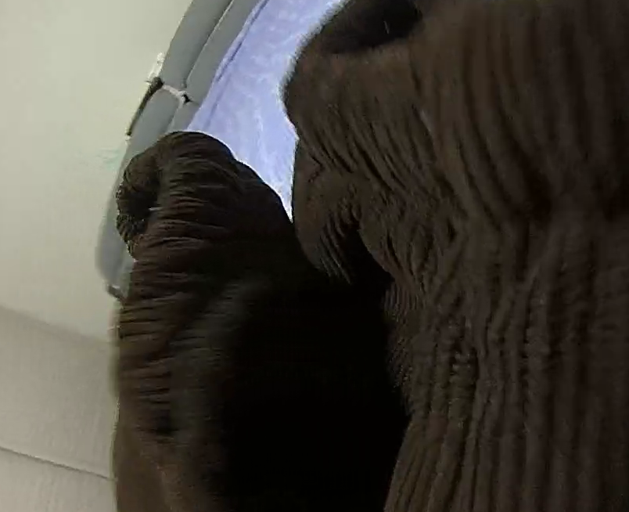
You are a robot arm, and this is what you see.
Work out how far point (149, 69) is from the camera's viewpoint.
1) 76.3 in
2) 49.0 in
1
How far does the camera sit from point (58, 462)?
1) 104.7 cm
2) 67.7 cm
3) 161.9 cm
3
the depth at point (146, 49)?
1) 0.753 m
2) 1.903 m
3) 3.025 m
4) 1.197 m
2
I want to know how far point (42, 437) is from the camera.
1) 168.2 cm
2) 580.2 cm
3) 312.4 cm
1
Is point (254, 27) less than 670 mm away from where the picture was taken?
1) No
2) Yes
1
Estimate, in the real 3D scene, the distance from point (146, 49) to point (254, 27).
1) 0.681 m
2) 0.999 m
1
